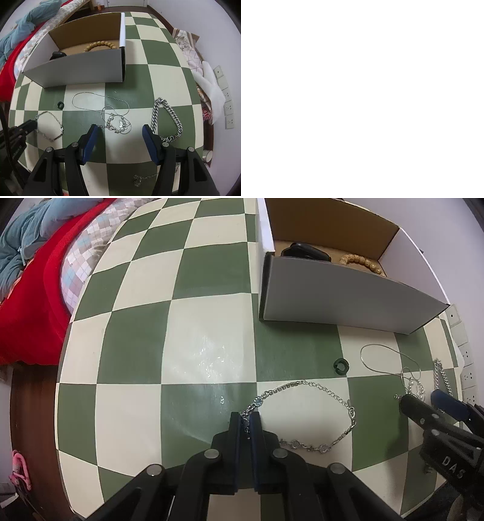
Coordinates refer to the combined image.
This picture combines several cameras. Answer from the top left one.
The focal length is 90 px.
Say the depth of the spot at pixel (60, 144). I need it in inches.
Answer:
~4.8 inches.
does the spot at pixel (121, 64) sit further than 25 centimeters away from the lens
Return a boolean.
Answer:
False
